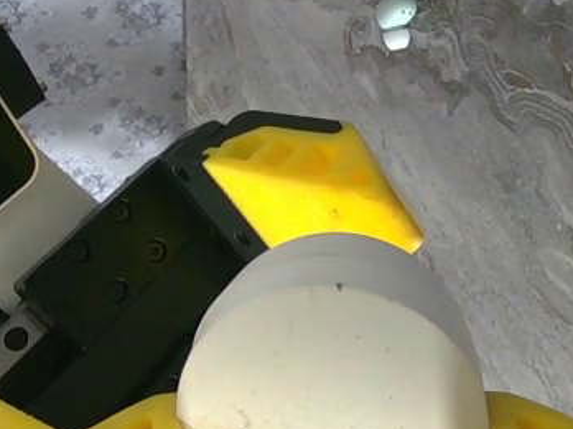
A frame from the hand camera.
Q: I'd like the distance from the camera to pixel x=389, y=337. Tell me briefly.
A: It's about 0.075 meters away.
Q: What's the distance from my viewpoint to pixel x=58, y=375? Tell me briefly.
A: Its depth is about 0.177 meters.
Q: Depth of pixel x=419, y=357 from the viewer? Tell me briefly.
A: It's roughly 0.075 meters from the lens.
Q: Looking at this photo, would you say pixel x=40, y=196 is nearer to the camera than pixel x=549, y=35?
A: Yep.
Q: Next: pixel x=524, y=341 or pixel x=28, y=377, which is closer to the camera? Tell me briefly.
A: It looks like pixel x=28, y=377 is nearer.
